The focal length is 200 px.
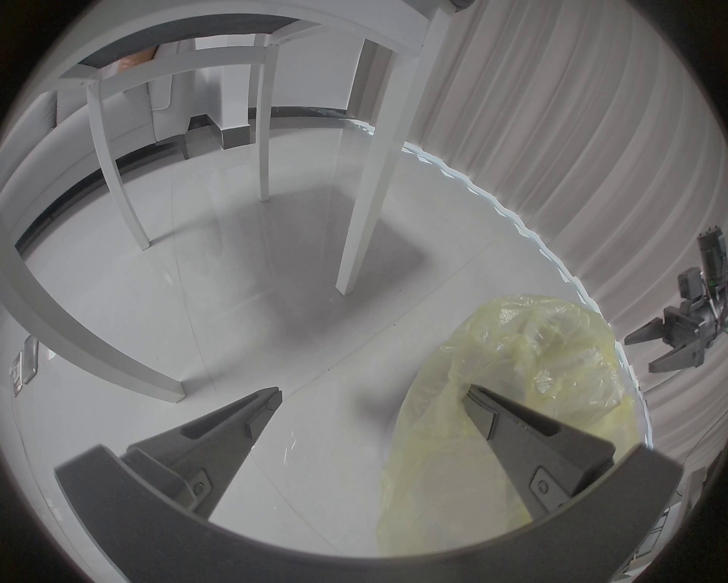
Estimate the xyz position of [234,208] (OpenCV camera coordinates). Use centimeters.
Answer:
(-34.7, -22.5, 43.8)

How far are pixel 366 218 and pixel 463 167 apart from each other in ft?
4.335

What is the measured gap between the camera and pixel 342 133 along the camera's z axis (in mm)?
1120

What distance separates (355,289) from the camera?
387 mm

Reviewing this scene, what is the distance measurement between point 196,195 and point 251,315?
0.474 m

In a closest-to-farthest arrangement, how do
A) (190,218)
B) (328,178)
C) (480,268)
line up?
1. (190,218)
2. (480,268)
3. (328,178)

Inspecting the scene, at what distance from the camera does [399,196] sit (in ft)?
2.246

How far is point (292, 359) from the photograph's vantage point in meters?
0.282

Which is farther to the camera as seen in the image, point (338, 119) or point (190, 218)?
point (338, 119)

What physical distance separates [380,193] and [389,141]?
0.202 ft

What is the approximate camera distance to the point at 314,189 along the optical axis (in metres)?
0.574

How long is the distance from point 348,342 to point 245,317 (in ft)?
0.588

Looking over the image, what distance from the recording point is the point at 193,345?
0.245 meters

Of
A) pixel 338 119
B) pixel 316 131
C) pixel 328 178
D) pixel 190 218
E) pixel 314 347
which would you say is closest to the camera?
pixel 314 347

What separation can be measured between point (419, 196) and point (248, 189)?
62.9 centimetres

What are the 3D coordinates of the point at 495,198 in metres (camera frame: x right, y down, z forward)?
(0.839, -0.612, 1.047)

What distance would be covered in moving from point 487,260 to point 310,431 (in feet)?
2.240

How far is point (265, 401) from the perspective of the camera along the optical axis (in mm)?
77

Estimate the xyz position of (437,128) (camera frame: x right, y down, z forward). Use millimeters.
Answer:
(496, -1130, 1054)

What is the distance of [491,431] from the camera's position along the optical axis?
6.2 centimetres

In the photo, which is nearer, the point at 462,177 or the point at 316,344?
the point at 316,344

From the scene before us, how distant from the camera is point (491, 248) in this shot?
0.666 metres
